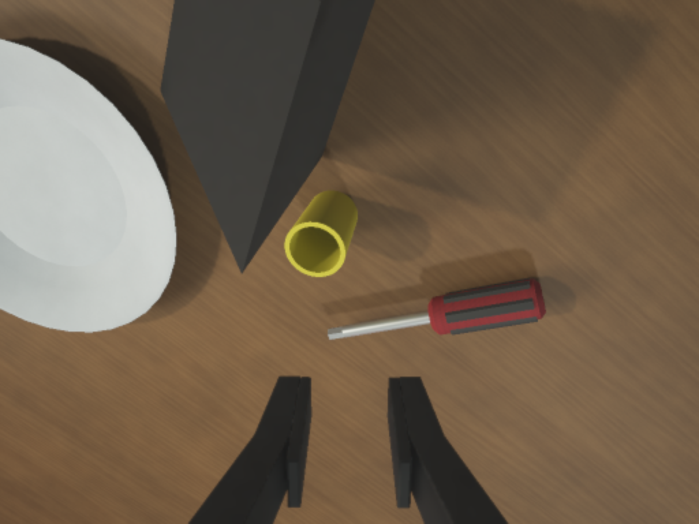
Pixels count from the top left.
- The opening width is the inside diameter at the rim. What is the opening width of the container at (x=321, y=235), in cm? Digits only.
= 3
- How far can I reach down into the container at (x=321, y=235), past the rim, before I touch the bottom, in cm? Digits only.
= 3
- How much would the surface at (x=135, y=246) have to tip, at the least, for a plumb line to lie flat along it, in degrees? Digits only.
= 66
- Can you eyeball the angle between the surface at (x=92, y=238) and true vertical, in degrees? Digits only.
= 90
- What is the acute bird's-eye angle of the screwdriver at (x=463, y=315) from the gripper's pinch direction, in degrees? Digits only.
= 20
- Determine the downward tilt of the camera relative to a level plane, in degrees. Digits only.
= 58
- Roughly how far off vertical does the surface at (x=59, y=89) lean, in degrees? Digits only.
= 63
